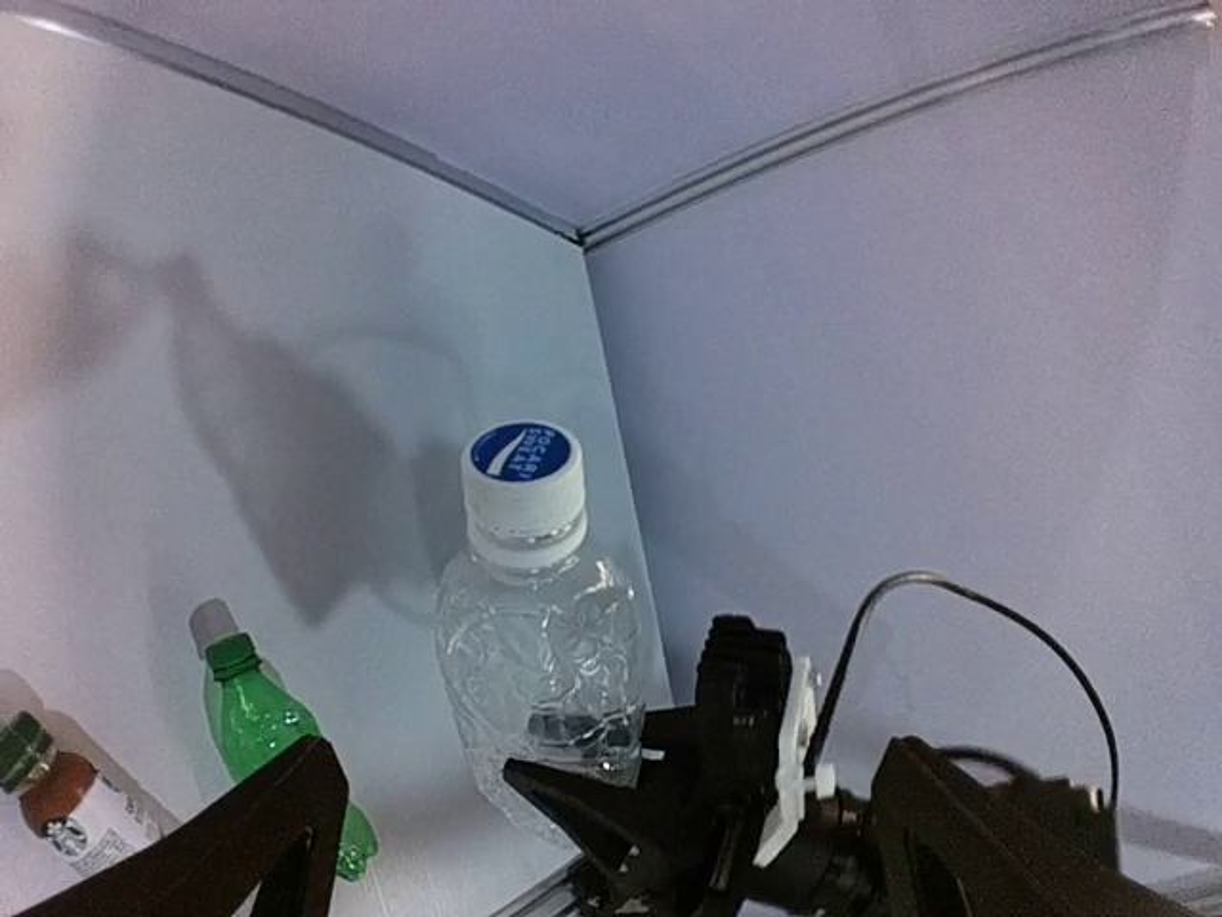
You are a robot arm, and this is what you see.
If x-coordinates increased from the right edge toward the left edge, would the green bottle at (256,717) have a higher x-coordinate than the white cap at (524,469)? Format: JSON
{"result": "yes"}
In image terms, which way, right or left, should the gripper shift to go from the labelled bottle at (541,654) over to the green bottle at (256,717)? Format: JSON
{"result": "left"}
Which has less clearance from the photo's top edge, the green bottle at (256,717) or the white cap at (524,469)? Format: JSON
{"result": "the white cap"}
For which would a laser rangefinder at the camera measure a shorter light flight time: the white cap at (524,469) or the green bottle at (256,717)? Format: JSON
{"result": "the white cap"}
Is the sign of range_to(the labelled bottle at (541,654)) minus range_to(the green bottle at (256,717)) negative or positive? Format: JSON
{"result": "negative"}
